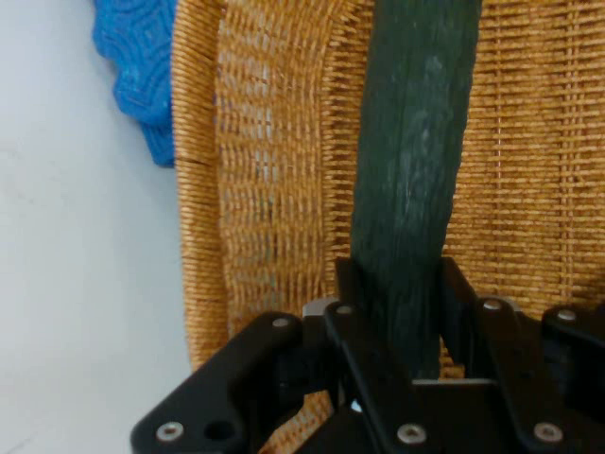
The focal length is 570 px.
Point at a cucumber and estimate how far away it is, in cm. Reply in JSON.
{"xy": [411, 170], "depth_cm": 17.5}
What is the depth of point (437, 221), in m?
0.181
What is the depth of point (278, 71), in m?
0.295
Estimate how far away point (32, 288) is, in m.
0.383
